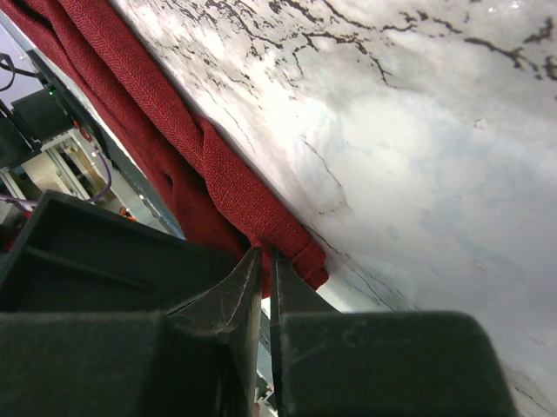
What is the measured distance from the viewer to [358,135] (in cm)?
7.8

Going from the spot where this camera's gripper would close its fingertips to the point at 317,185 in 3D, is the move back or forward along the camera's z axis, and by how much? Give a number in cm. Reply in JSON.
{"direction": "back", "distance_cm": 4.3}

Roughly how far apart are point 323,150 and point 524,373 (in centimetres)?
7.5

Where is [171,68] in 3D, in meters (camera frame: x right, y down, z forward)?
(-0.045, -0.058, 0.139)

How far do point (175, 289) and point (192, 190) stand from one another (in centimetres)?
4.6

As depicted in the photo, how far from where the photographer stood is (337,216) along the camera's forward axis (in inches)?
4.23

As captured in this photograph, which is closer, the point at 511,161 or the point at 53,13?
the point at 511,161

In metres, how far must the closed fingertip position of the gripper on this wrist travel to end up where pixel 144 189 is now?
0.321

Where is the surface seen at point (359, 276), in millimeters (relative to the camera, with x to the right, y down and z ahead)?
(28, 23, 121)

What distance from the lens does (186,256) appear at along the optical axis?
6.01 inches

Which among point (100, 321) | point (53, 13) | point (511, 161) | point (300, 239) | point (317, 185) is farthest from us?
point (53, 13)

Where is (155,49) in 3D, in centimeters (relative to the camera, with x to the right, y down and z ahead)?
(-5.2, -6.6, 14.0)

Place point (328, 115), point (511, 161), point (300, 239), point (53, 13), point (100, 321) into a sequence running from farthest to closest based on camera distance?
point (53, 13) → point (300, 239) → point (328, 115) → point (511, 161) → point (100, 321)

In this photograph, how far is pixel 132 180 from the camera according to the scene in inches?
17.47

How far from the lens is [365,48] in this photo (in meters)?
0.063

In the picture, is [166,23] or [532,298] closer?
[532,298]

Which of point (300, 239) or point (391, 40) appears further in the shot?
point (300, 239)

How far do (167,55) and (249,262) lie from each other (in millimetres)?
87

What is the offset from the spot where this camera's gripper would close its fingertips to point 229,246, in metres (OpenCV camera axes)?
(-0.019, -0.002, 0.015)

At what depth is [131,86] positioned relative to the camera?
0.483 ft

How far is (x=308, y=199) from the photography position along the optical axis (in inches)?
4.53

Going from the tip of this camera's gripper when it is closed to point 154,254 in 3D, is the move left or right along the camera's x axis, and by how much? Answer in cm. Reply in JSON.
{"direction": "left", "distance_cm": 4.9}

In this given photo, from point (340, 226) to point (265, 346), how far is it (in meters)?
0.346

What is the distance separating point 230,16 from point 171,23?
39mm

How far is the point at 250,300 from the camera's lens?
10.2 centimetres

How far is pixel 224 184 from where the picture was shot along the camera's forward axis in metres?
0.135

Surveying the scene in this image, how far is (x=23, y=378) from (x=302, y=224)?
0.347 feet
